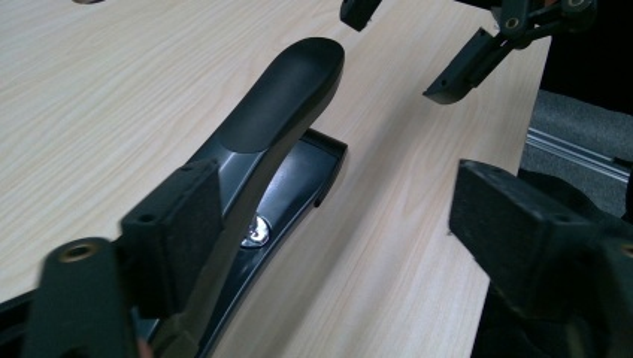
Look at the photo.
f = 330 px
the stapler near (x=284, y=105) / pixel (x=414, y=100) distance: 189 mm
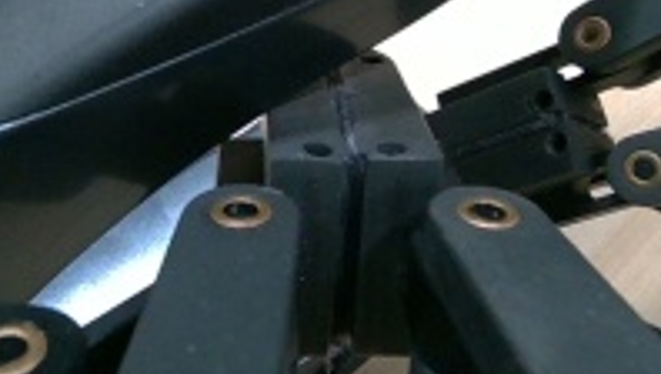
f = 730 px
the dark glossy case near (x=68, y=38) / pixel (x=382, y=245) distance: 42 mm
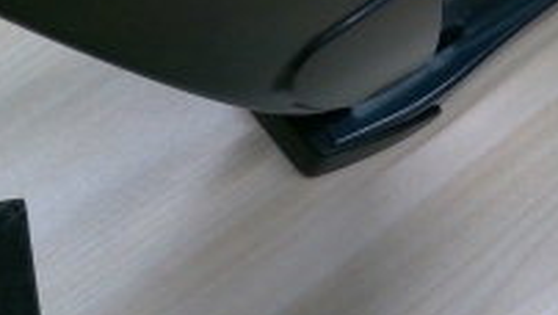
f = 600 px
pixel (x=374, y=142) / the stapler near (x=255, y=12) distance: 99 mm
